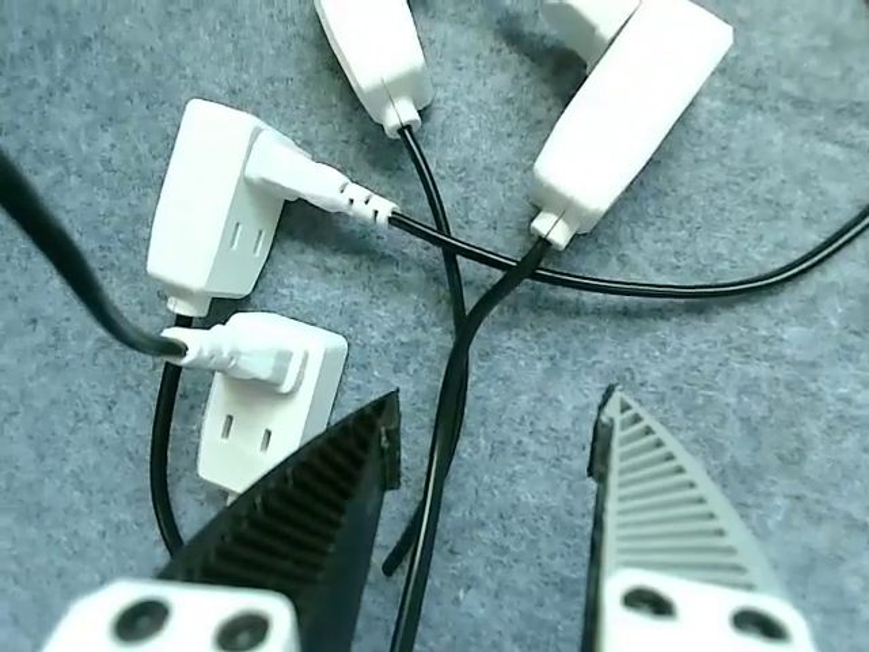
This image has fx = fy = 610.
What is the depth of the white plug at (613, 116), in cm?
12.7
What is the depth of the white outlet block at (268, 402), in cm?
16.5
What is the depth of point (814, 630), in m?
0.148
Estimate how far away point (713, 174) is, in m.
0.152
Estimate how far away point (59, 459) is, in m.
0.204
